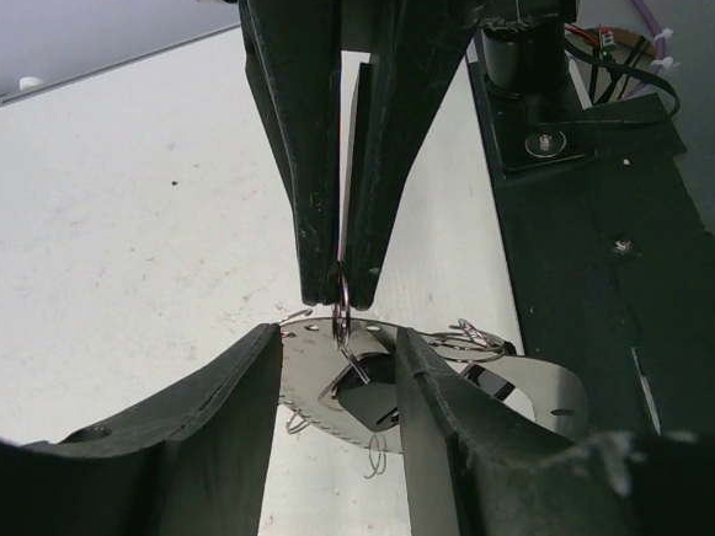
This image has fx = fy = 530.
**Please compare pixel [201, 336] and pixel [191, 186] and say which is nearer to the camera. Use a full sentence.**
Between pixel [201, 336] and pixel [191, 186], the one that comes first in depth is pixel [201, 336].

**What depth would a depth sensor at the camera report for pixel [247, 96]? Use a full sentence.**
Measured from the camera, pixel [247, 96] is 58.0 cm away.

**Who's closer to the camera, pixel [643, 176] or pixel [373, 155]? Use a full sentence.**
In the comparison between pixel [643, 176] and pixel [373, 155], the closer to the camera is pixel [373, 155].

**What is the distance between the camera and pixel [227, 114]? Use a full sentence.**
The image puts pixel [227, 114] at a depth of 57.5 cm.

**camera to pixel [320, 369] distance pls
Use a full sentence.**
Pixel [320, 369] is at a depth of 16.5 cm.

